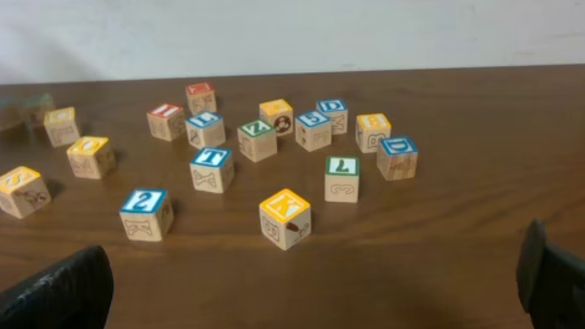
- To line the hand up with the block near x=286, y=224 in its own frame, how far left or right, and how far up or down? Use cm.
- left 2.0 centimeters; down 11.6 centimeters
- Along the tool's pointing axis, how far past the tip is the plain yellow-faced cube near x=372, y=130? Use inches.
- 12.3 inches
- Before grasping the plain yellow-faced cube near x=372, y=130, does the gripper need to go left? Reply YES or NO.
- NO
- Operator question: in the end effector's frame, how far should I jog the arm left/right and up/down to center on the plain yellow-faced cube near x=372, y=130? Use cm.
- right 6.0 centimeters; down 9.8 centimeters
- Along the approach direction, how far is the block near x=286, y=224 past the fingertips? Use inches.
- 7.0 inches
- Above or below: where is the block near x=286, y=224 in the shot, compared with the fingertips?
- above
